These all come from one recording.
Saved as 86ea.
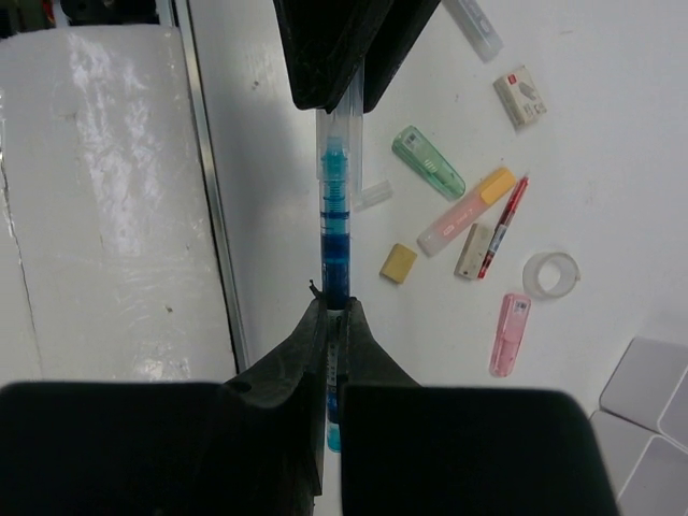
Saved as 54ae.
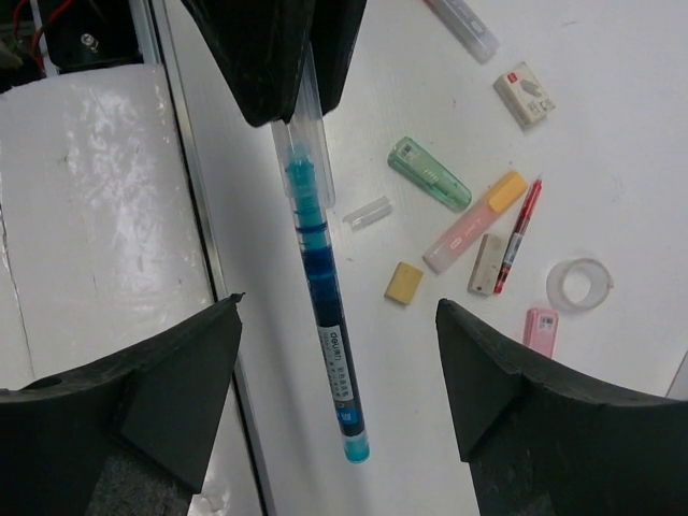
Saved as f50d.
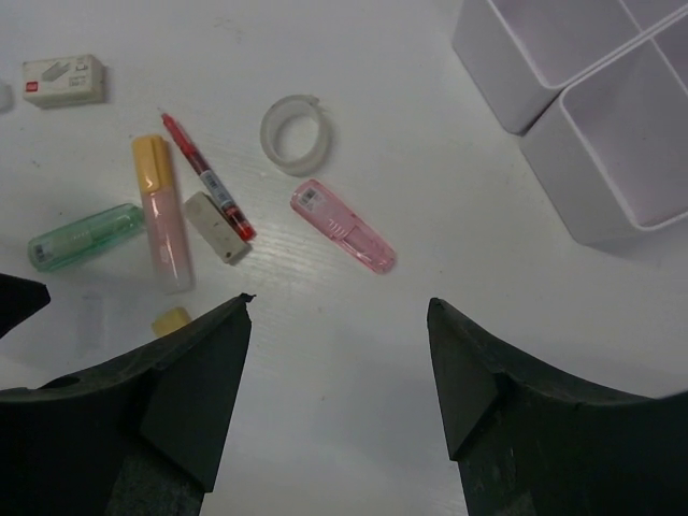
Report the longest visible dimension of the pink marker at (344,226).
3.5 in
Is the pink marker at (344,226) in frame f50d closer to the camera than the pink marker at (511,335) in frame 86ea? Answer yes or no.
yes
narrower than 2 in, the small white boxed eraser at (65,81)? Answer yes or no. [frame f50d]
yes
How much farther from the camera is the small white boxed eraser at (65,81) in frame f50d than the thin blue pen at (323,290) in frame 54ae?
7.2 in
